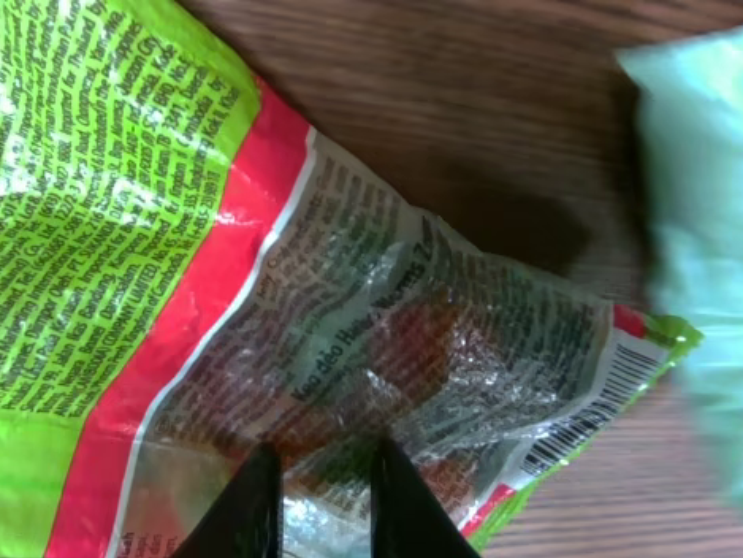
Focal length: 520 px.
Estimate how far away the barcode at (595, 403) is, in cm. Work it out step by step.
Real span ~ 3.1 cm
Edge pixels: (529, 475), (641, 354)
Apparent span = sqrt((641 - 529)**2 + (475 - 354)**2) = 165 px
Depth = focal length * real span / apparent span = 520 * 3.1 / 165 = 9.8 cm
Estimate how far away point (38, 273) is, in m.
0.078
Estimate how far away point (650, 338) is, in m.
0.095
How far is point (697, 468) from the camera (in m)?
0.167
